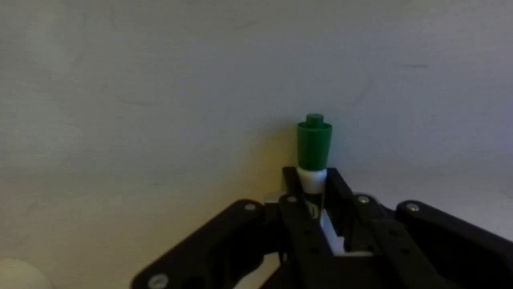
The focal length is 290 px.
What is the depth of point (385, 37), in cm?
14.7
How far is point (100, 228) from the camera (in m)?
0.20
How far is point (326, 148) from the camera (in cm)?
15.1
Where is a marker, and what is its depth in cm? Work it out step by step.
Location: (314, 129)
Edge pixels: (298, 166), (326, 166)
Apparent size = 326 - 298 = 28 px
True size ≈ 1.4 cm
Distance from the camera = focal length · true size / apparent size = 290 · 1.4 / 28 = 14.5 cm
